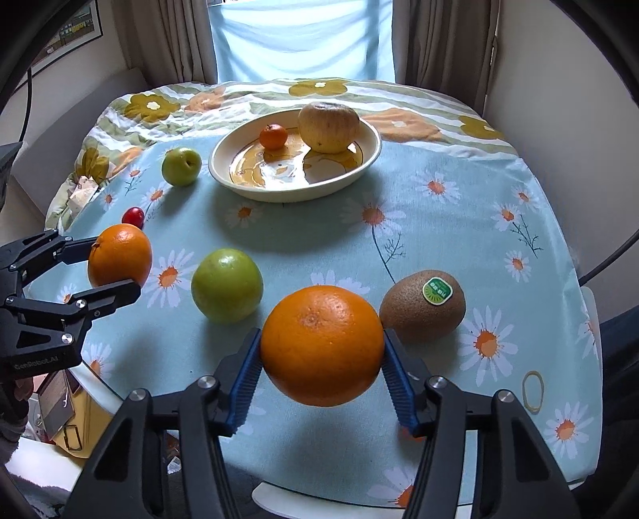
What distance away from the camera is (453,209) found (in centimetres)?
23.2

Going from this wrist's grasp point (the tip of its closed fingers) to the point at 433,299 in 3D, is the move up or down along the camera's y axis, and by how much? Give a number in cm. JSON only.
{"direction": "up", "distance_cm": 1.9}

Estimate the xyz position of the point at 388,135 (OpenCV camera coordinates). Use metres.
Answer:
(0.198, -0.398, 0.615)

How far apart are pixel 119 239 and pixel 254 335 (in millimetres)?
121

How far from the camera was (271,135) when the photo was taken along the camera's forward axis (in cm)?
26.7

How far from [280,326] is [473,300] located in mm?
167

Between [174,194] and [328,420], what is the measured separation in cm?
31.0

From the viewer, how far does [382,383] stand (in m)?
0.152

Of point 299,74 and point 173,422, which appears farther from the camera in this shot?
point 299,74

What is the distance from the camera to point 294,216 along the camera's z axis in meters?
0.234

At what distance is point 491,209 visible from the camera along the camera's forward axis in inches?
9.15

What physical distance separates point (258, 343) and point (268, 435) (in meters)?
0.084

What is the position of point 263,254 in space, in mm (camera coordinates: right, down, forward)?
(-50, -16, 212)

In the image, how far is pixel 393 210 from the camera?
23.3 cm

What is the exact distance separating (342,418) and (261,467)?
0.066 m

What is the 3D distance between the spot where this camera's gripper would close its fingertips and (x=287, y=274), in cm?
8.4

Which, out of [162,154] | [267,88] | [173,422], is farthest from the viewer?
[267,88]

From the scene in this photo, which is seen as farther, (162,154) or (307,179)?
(162,154)

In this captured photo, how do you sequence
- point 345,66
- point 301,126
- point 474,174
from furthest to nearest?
point 345,66, point 474,174, point 301,126

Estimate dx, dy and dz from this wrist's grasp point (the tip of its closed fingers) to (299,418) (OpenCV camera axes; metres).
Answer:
(-0.015, 0.060, 0.013)

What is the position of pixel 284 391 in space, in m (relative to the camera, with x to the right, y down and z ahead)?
(-0.016, 0.052, 0.098)

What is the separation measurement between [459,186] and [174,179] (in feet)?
1.152

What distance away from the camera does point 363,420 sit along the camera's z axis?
5.48 inches

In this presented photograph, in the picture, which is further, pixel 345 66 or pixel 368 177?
pixel 345 66

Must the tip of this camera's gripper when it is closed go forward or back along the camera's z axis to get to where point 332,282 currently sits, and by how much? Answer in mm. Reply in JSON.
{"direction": "forward", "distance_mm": 66}

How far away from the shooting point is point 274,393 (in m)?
0.152

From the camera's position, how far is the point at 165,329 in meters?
0.178
